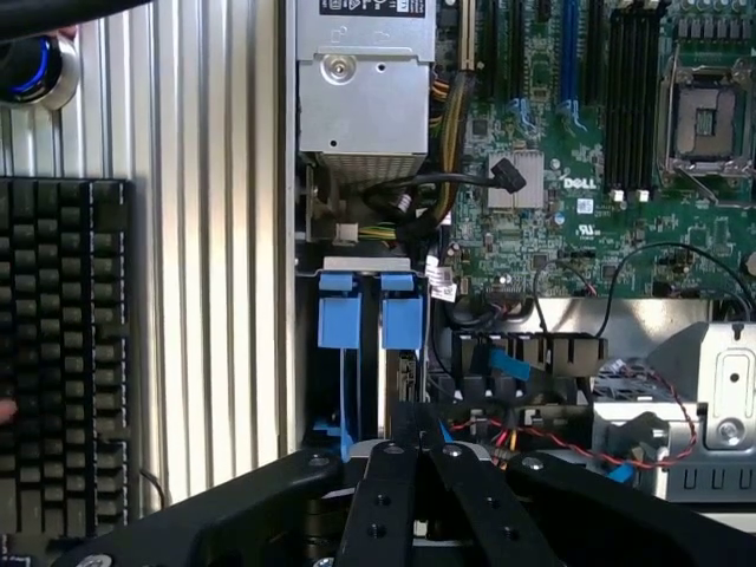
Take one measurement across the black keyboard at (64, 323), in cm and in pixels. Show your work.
True size ≈ 29.1 cm
Endpoints: (64, 180), (64, 538)
Size in the image = 538 - 180 = 358 px
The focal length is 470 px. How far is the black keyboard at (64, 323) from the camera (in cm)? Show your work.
Depth = focal length · true size / size in the image = 470 · 29.1 / 358 = 38.2 cm
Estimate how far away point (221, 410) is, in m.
0.408
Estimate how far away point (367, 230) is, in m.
0.304
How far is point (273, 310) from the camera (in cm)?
39.9
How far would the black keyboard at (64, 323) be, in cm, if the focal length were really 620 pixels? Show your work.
Depth = focal length · true size / size in the image = 620 · 29.1 / 358 = 50.4 cm
